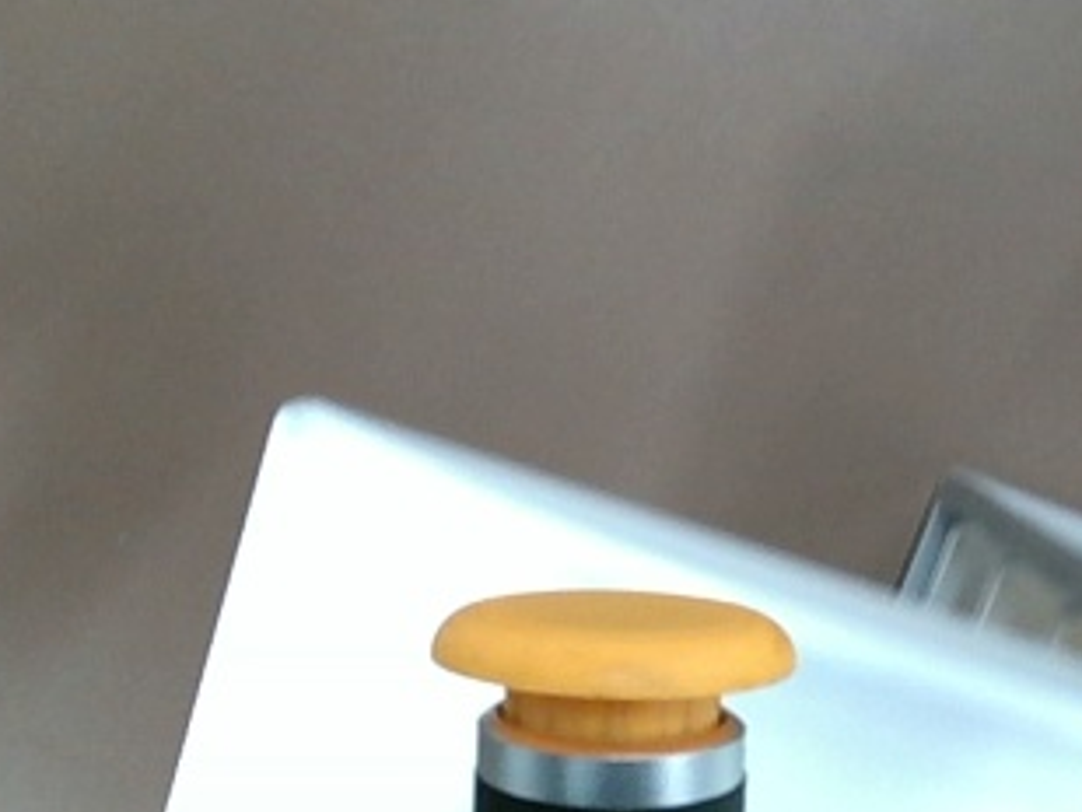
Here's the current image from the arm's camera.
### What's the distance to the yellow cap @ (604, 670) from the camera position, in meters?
0.138m.

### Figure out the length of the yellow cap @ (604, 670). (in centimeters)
3.5cm.

